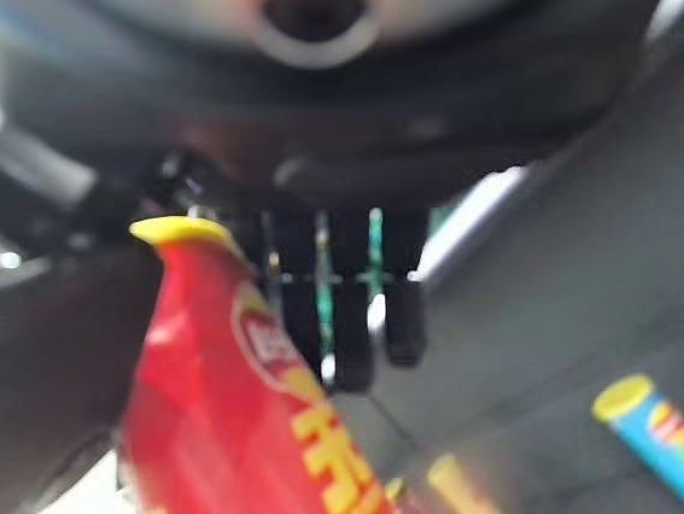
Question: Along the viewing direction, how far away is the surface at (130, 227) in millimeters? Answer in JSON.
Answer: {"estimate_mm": 62}

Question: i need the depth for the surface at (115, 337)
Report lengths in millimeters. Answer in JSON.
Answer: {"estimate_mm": 62}

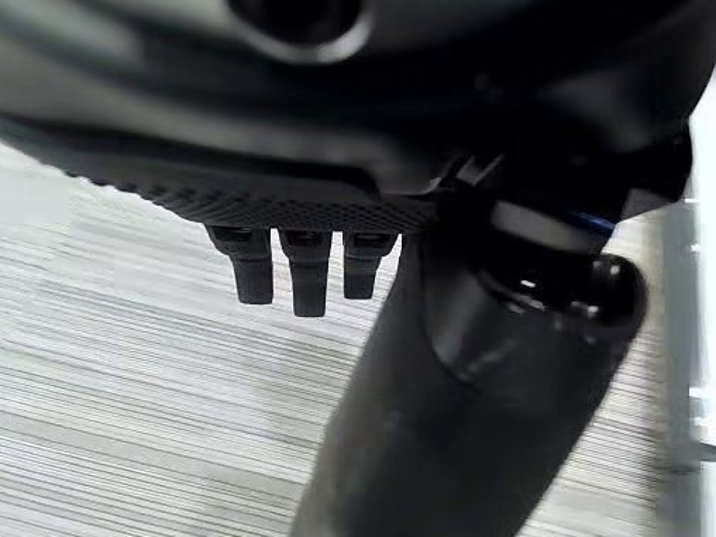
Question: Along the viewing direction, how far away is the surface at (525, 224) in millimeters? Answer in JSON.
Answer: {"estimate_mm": 64}

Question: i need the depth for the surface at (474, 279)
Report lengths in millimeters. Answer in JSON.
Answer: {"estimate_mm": 63}

